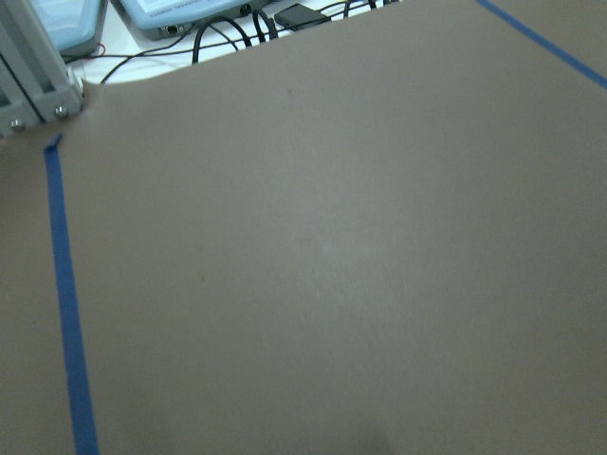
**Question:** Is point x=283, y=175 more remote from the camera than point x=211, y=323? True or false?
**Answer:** true

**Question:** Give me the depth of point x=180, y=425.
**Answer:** approximately 20 centimeters

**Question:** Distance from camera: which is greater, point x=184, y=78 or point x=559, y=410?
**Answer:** point x=184, y=78

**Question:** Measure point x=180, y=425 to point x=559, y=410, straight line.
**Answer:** approximately 17 centimeters

